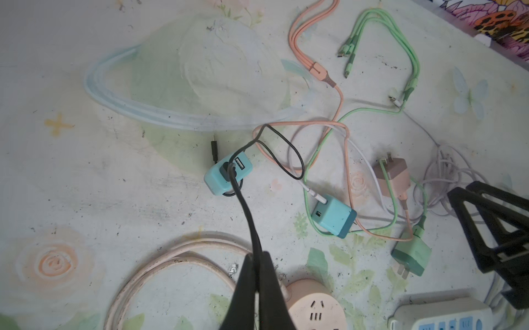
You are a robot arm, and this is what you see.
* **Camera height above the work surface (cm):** 24.0
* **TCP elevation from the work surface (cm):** 14.7
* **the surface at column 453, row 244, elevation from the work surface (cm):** 0.0
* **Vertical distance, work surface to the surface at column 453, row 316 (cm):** 2.8
